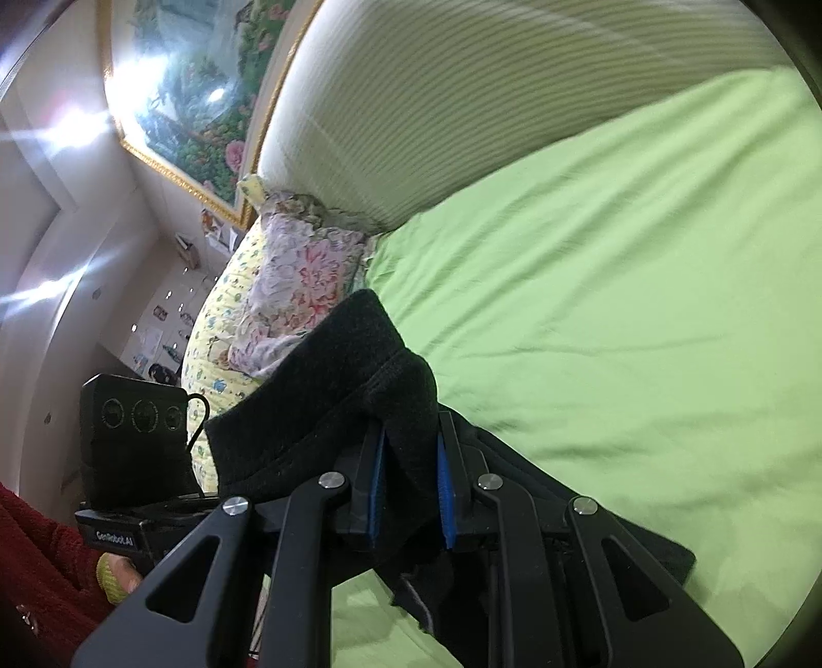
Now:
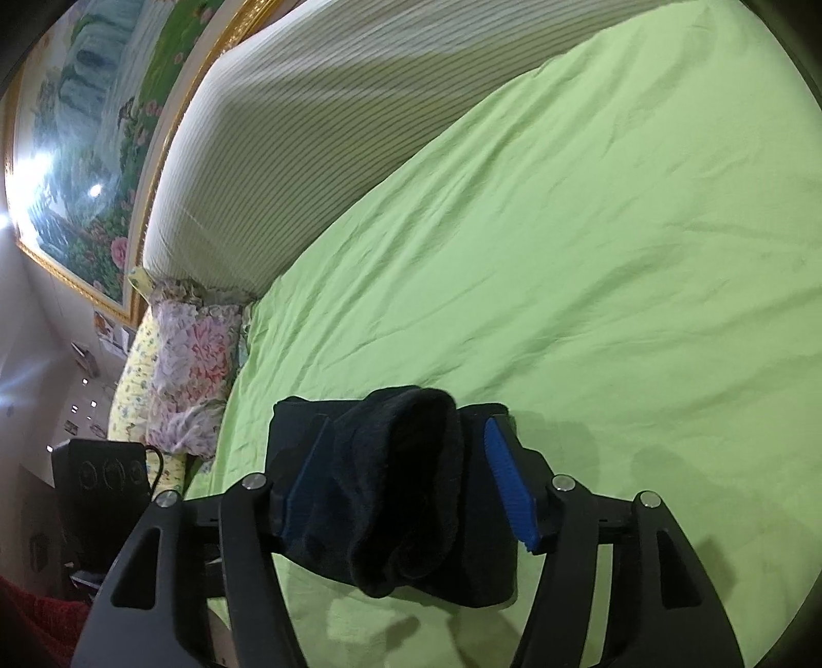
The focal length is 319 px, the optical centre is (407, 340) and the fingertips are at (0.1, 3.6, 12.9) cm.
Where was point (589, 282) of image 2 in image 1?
out of view
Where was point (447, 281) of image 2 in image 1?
[663, 314]
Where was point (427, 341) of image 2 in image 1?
[620, 393]
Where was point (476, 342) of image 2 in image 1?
[687, 432]
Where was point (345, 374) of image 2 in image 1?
[490, 380]
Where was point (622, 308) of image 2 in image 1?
out of view
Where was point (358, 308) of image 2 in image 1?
[525, 293]
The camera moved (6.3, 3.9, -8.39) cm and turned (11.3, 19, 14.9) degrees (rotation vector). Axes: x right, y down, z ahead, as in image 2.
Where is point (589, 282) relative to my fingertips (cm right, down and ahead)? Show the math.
Same point in image 1: out of view, so can't triangulate
Depth by eye ≈ 18.2 cm
Right of the camera ≈ 11.9 cm
Down from the camera ≈ -3.8 cm
From the fingertips = (right, down, depth) - fingertips = (11.9, -3.8, 18.2) - (0.1, 3.6, 12.9) = (11.8, -7.4, 5.3) cm
Between the fingers? no
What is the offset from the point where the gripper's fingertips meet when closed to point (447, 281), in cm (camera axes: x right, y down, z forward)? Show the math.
Same point in image 1: (663, 314)
Lens distortion: too large to triangulate
Depth by eye ≈ 29.3 cm
Right of the camera = (x - centre x) · depth / focal length = (447 - 407) · 29.3 / 319 = 3.7 cm
Down from the camera = (y - centre y) · depth / focal length = (281 - 340) · 29.3 / 319 = -5.4 cm
From the fingertips = (right, down, depth) - fingertips = (3.7, -5.4, 29.3) - (0.1, 3.6, 12.9) = (3.6, -9.0, 16.4) cm
Between the fingers? no
